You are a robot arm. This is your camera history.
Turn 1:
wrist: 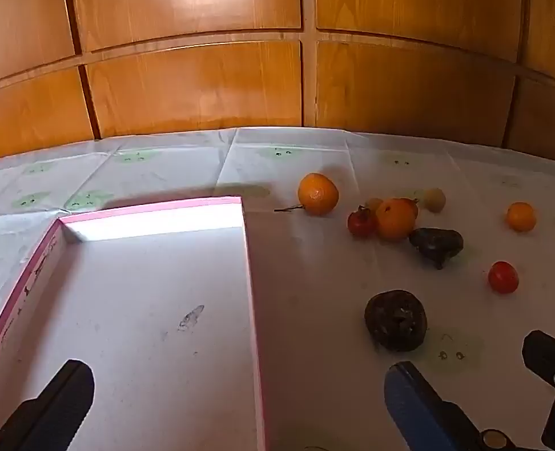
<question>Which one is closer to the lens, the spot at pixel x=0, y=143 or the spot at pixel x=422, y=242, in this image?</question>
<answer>the spot at pixel x=422, y=242</answer>
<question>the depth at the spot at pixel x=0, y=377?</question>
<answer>roughly 6.8 inches</answer>
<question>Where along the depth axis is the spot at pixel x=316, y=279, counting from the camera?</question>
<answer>roughly 10.8 inches</answer>
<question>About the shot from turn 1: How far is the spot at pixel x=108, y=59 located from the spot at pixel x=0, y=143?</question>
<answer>roughly 13.1 inches</answer>
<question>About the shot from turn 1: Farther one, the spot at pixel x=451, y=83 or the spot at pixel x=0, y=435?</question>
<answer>the spot at pixel x=451, y=83</answer>
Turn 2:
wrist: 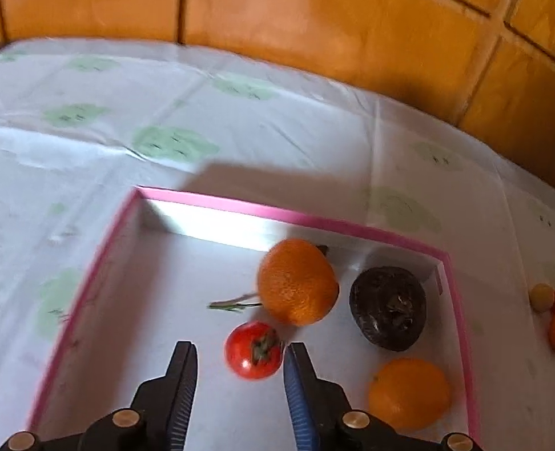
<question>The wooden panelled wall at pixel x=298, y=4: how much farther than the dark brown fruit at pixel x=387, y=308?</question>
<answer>roughly 7.8 inches</answer>
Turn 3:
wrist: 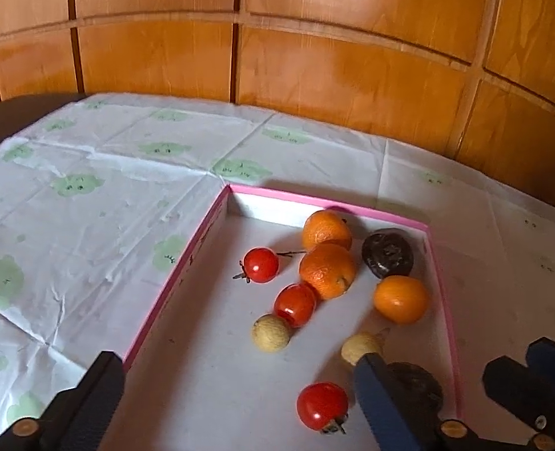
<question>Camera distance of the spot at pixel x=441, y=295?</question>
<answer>roughly 9.1 inches</answer>
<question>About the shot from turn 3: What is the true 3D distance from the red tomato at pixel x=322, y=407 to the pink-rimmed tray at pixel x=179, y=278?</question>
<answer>roughly 4.8 inches</answer>
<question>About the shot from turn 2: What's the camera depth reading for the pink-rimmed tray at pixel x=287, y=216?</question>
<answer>roughly 7.5 inches</answer>
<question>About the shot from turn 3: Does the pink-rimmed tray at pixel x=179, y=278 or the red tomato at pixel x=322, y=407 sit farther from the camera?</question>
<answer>the pink-rimmed tray</answer>
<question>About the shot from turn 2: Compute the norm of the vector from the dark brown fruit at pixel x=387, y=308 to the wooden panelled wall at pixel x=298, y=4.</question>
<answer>roughly 14.4 inches</answer>
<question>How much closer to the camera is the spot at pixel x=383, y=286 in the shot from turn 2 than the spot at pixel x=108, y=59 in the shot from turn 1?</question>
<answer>12.6 inches</answer>
